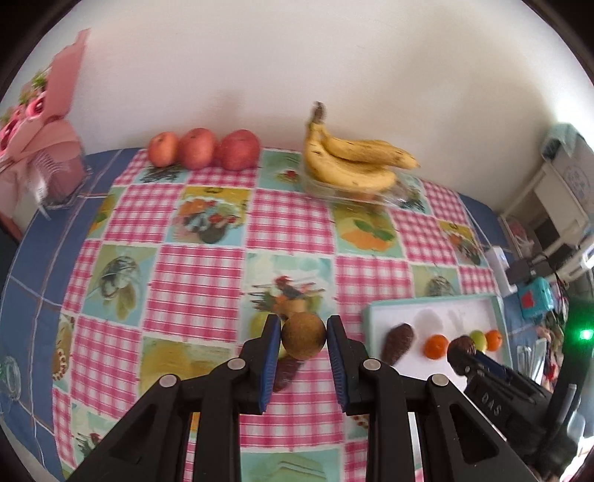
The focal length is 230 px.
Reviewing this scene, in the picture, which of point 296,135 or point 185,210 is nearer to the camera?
point 185,210

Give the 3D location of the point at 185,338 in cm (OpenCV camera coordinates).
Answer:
(-13.4, 9.1, 23.1)

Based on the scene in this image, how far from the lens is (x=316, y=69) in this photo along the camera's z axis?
29.4cm

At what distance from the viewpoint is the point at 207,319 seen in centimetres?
24.8

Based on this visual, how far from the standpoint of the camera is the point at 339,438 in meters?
0.202

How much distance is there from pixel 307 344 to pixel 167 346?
20.2cm

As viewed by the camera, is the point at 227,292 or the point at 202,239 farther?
the point at 202,239

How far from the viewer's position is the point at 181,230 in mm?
295

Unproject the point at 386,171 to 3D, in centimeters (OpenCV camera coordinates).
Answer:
(14.4, -15.1, 34.5)

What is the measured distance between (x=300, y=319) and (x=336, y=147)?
11.72 inches

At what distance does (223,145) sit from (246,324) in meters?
0.292

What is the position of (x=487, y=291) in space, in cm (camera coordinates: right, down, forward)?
(37.5, 6.1, 34.2)

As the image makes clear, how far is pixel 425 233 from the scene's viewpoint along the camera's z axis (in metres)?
0.381

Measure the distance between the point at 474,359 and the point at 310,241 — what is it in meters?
0.253

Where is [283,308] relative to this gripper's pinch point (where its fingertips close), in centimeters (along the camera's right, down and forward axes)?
(-2.1, 2.2, 14.0)

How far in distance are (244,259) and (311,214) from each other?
0.129 meters

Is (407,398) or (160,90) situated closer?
(407,398)

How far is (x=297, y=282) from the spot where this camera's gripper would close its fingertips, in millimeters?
162

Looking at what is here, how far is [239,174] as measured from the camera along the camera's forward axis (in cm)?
37.8

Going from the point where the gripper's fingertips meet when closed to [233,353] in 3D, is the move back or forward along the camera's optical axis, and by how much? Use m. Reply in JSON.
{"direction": "forward", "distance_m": 0.104}

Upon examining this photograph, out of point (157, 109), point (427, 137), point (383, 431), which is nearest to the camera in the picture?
point (383, 431)

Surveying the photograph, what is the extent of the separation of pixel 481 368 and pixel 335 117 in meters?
0.450

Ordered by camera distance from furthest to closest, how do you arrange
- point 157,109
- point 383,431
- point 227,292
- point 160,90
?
point 157,109 > point 160,90 > point 227,292 > point 383,431

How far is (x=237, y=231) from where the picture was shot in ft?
1.020

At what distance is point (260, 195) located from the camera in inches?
13.97

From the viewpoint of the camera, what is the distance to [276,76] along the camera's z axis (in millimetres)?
306

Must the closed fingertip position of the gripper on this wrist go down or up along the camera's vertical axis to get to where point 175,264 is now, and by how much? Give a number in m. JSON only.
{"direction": "up", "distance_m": 0.030}
